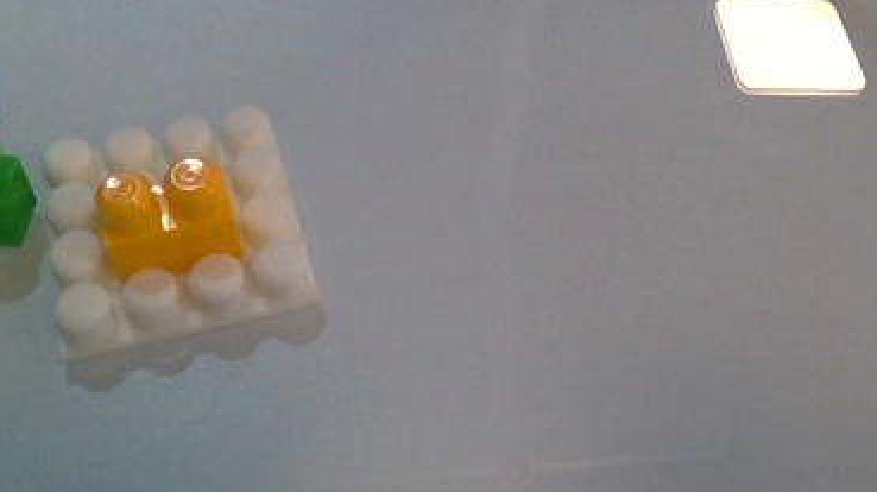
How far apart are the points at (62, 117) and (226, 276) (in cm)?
18.3
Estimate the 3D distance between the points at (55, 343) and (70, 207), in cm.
7.0
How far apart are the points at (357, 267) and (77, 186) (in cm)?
15.3
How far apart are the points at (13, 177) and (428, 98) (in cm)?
25.9
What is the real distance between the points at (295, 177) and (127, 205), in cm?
11.1
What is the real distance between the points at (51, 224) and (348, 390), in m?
0.182
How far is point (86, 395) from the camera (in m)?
0.455
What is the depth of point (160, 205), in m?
0.443
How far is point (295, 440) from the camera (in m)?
0.436
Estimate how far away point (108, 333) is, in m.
0.453
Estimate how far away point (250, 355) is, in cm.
46.2
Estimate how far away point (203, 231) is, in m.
0.454
